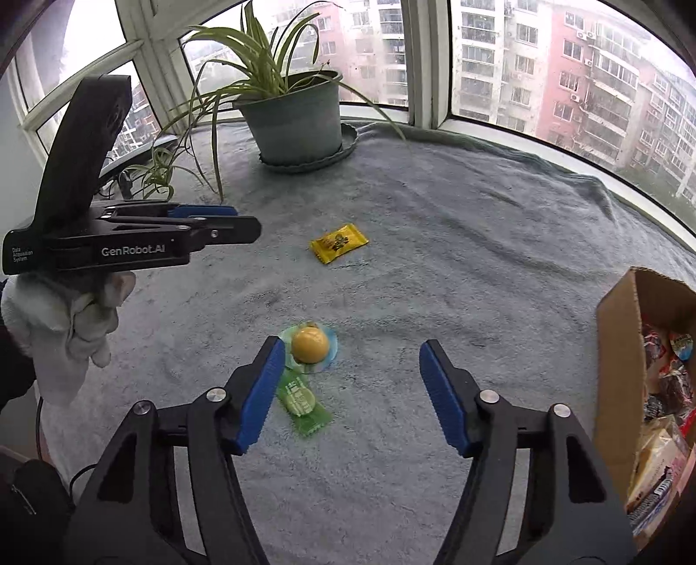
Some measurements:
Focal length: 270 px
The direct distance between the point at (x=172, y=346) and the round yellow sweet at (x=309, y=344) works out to 5.7 in.
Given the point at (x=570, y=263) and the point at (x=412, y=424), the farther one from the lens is the point at (x=570, y=263).
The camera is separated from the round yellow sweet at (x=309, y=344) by 7.3 in.
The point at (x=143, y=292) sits 10.2 in from the camera.
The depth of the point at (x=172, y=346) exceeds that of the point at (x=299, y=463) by 2.5 in.
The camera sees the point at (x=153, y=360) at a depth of 8.0 in.
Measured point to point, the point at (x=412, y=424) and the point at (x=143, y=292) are 12.7 in apart.
